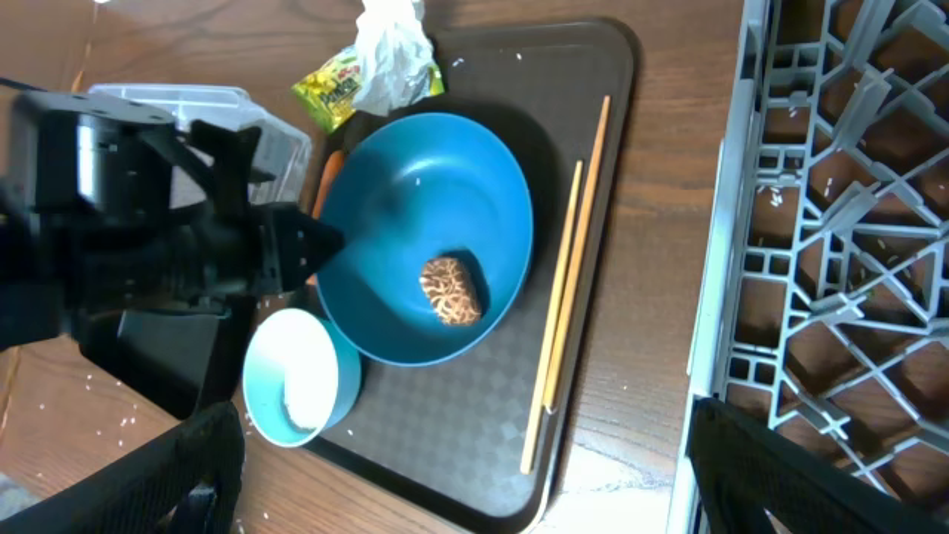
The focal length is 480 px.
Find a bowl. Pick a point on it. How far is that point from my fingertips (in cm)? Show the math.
Where the fingertips would meet: pixel (468, 441), depth ~ 9.5 cm
Bowl: pixel (430, 195), depth ~ 43.3 cm
Forward = object depth - fingertip depth = 43.3 - 9.5 = 33.8 cm
Right of the fingertips ~ -3.5 cm
Down from the fingertips ~ -9.7 cm
Total distance = sqrt(forward**2 + right**2 + down**2) = sqrt(33.8**2 + (-3.5)**2 + (-9.7)**2) = 35.3 cm
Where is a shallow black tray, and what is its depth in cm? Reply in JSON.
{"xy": [426, 438], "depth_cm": 40.3}
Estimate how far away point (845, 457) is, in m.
0.27
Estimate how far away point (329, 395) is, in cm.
43.8
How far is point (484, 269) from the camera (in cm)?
39.7
